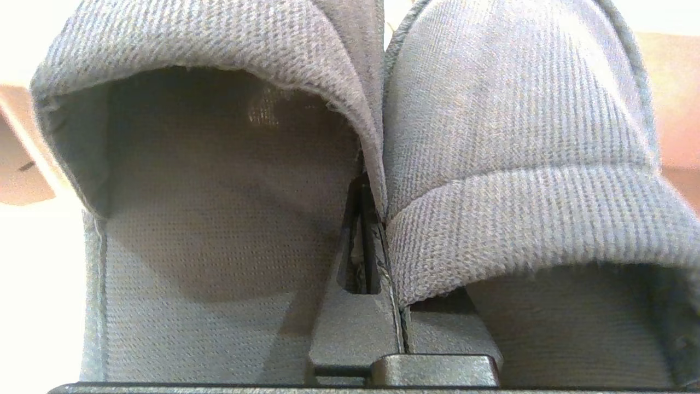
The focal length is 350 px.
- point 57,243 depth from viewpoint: 0.89 metres
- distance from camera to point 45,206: 0.88 metres
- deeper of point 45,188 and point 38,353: point 45,188
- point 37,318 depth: 0.75 metres
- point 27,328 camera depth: 0.73 metres
